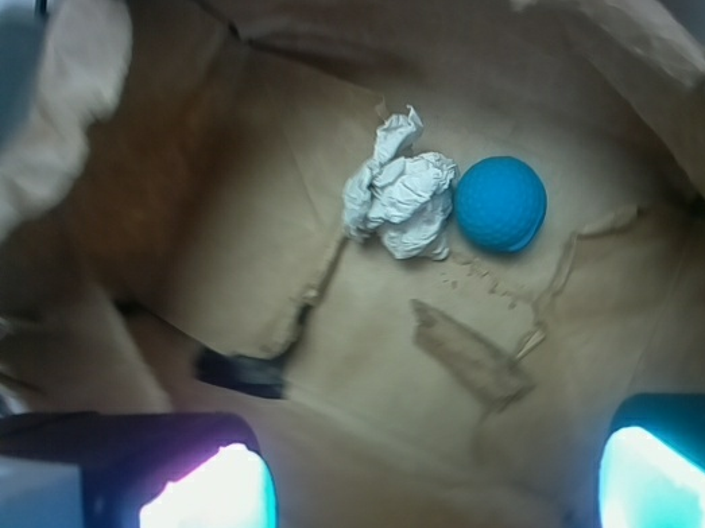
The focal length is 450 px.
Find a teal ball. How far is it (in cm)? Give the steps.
Position in the image: (500, 204)
Edge pixels: (500, 156), (500, 253)
Size in pixels = 253 - 156 = 97 px
True size ≈ 4.1 cm
Distance = focal length × true size / size in pixels = 450 × 4.1 / 97 = 19.0 cm
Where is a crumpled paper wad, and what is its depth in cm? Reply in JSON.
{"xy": [399, 204], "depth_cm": 17.6}
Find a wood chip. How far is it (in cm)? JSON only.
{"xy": [471, 353], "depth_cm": 20.2}
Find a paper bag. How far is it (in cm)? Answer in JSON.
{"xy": [162, 212], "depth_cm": 23.0}
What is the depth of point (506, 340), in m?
0.219
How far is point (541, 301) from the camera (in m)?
0.214
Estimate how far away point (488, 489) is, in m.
0.213
